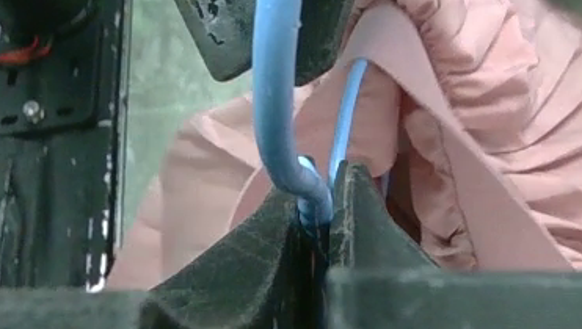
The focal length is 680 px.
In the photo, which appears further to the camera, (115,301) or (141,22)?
(141,22)

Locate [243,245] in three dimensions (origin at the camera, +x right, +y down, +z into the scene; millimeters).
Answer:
(-6, 11, 96)

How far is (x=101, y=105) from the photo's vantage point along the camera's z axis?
1.460 ft

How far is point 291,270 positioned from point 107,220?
13.36 inches

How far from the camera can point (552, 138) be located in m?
0.316

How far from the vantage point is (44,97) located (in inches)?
17.65

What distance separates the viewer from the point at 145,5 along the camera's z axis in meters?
0.489

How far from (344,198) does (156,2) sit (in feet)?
1.330

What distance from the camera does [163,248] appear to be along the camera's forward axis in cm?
36.6

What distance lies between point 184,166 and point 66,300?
33.6cm

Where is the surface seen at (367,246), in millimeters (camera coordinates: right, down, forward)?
(11, 11, 94)

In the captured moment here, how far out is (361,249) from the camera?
93 mm

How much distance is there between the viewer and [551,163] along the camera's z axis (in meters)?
0.311

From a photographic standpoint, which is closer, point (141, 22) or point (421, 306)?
point (421, 306)

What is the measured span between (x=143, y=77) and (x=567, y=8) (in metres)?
0.285

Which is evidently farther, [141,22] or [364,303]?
[141,22]

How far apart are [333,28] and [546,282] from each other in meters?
0.126

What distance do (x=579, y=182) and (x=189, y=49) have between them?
27.0 centimetres

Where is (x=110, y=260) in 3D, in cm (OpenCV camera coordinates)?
(-9.9, 5.2, 39.7)

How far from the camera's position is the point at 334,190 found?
123mm

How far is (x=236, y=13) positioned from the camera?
0.412ft
